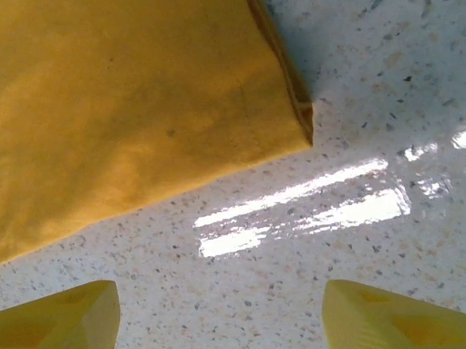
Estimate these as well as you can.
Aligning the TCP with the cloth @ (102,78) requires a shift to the left.
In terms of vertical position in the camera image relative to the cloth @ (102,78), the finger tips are further down.
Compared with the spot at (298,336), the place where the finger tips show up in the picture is higher.
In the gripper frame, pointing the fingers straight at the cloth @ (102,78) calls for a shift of 4.4 cm to the left and 4.2 cm up.
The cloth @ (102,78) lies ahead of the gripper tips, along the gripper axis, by 6.5 cm.
